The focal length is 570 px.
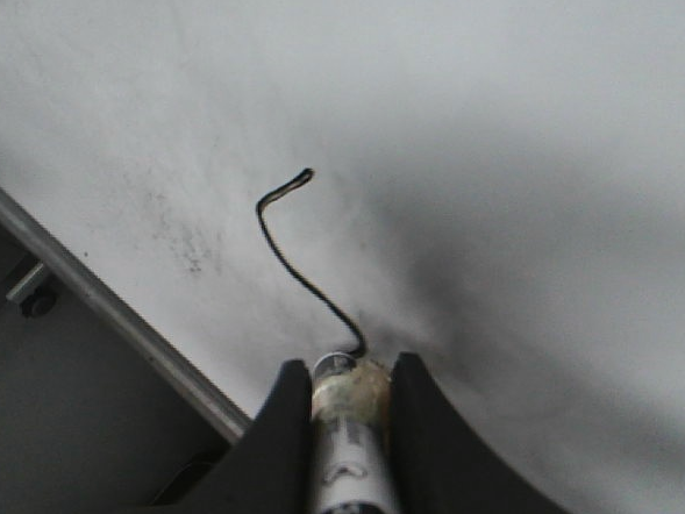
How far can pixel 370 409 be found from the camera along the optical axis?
98 millimetres

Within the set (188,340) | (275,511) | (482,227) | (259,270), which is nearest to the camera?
(275,511)

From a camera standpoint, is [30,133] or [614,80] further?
[30,133]

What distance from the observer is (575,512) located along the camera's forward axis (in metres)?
0.163

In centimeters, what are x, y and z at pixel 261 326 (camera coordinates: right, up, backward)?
(-3.1, -2.6, -21.5)

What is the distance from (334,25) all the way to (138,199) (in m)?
0.119

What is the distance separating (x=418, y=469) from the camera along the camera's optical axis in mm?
77

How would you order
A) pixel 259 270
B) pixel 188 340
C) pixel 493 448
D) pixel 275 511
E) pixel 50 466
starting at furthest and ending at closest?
1. pixel 50 466
2. pixel 188 340
3. pixel 259 270
4. pixel 493 448
5. pixel 275 511

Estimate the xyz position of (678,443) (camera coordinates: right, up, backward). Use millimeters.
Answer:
(80, -45, -138)

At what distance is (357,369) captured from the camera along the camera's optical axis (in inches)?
4.17

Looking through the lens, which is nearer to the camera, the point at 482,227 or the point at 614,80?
the point at 614,80

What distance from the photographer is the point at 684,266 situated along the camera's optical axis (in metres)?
0.122

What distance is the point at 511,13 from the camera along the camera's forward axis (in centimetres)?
12.2

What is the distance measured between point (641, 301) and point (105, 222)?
212 mm

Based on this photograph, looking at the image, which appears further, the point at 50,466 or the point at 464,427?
the point at 50,466

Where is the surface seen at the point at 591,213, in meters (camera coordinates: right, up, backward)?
(0.056, 0.010, -0.128)

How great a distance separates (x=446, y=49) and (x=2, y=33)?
0.205 metres

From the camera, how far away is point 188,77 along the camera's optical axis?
0.606ft

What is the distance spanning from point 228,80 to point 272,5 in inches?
1.16

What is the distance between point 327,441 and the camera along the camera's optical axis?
9.2 centimetres

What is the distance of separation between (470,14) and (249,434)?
0.100 m

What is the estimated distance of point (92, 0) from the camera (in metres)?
0.198

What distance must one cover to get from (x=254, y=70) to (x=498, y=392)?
0.117 meters
